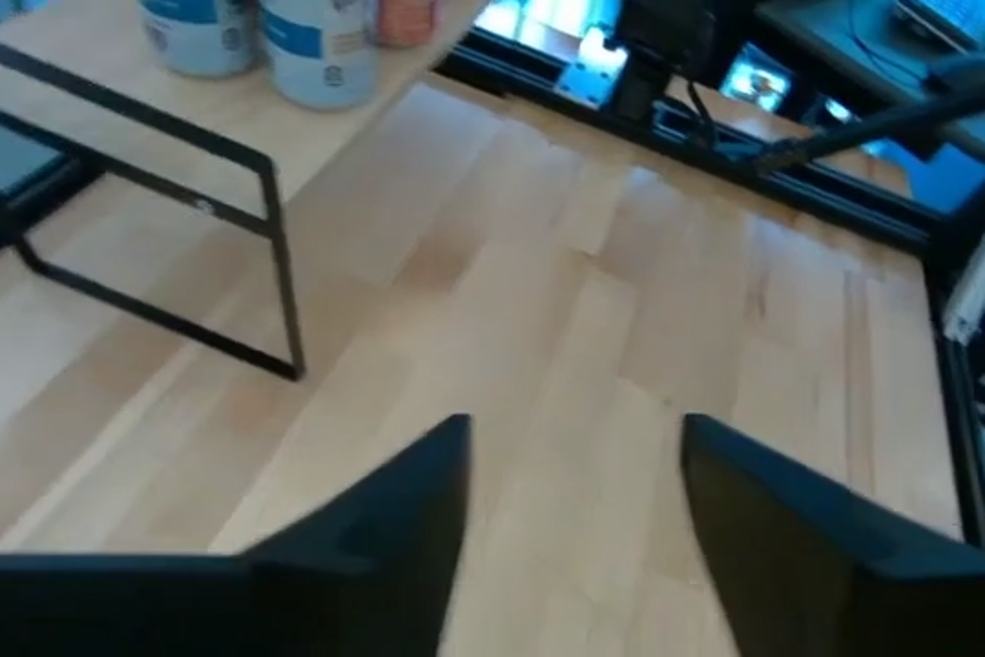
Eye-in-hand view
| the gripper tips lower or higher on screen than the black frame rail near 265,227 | Lower |
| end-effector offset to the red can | Left 3 inches, then up 4 inches, then forward 12 inches |
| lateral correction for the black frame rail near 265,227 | Left 5 inches |
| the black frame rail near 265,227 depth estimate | 11 inches |
